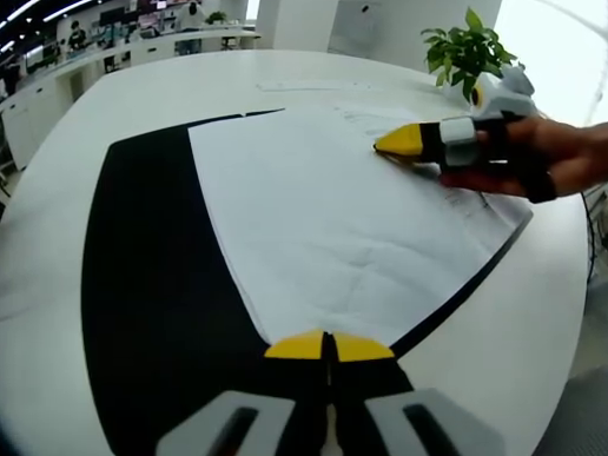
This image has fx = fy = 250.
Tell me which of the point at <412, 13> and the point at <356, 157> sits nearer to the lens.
The point at <356, 157>
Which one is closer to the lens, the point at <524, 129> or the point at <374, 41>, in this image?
The point at <524, 129>
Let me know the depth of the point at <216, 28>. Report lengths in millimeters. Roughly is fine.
Approx. 3245 millimeters
